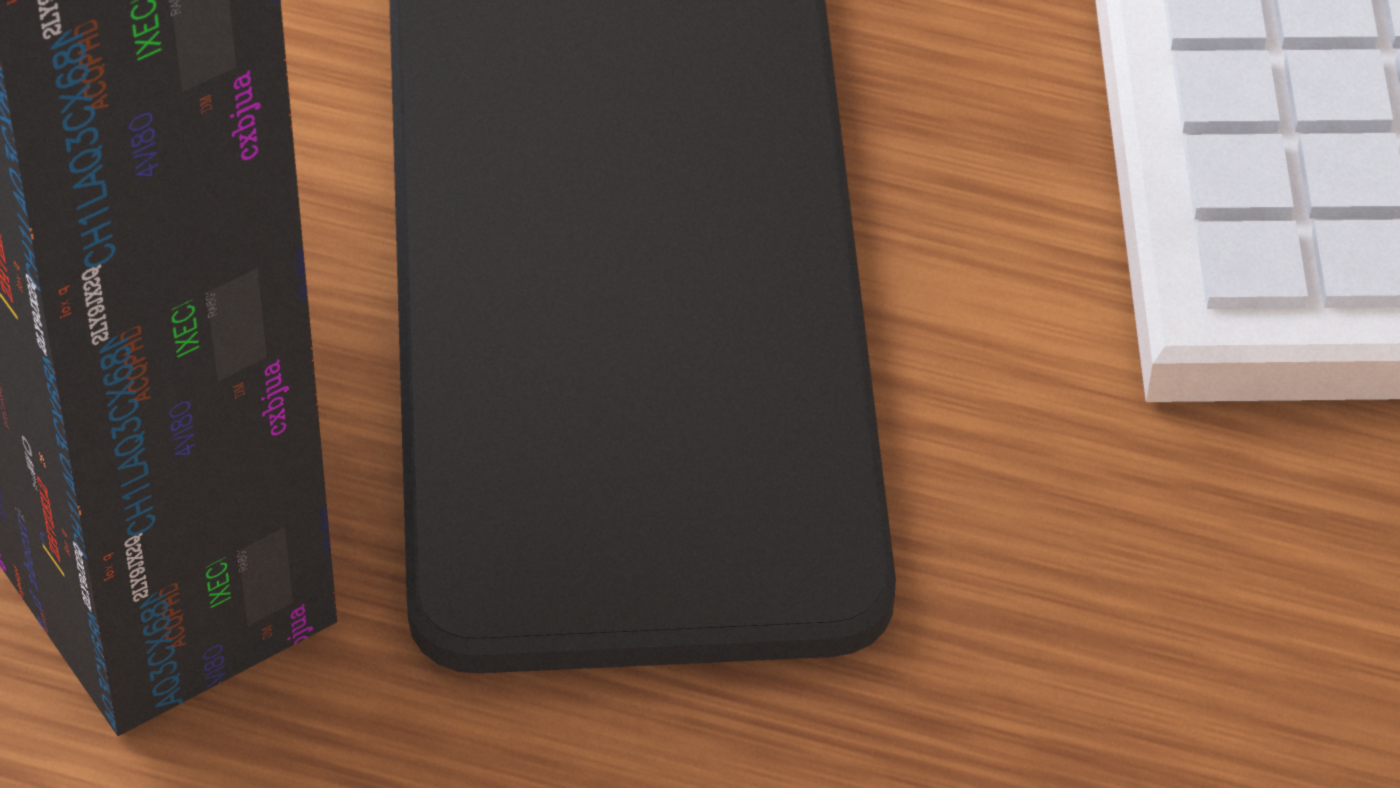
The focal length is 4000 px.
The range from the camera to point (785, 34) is 688 millimetres.
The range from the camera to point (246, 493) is 581 millimetres.
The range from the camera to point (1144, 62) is 678 millimetres.
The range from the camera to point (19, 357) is 550 millimetres.
